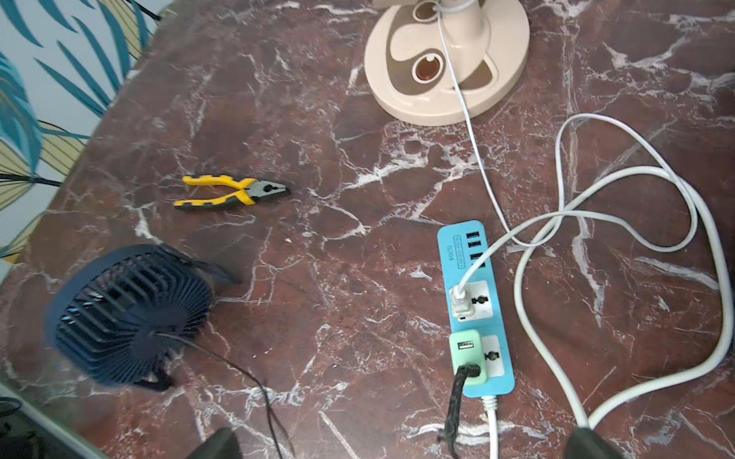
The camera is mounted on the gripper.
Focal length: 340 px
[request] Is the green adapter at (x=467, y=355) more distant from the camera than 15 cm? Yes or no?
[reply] Yes
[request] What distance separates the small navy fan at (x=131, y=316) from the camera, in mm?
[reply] The depth is 338 mm.
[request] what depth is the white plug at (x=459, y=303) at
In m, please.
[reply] Estimated at 0.310 m.
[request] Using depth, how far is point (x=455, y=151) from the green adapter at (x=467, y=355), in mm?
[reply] About 243 mm.
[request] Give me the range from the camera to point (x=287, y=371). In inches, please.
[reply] About 15.2 in.
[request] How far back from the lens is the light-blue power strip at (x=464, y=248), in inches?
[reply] Depth: 13.3 in.
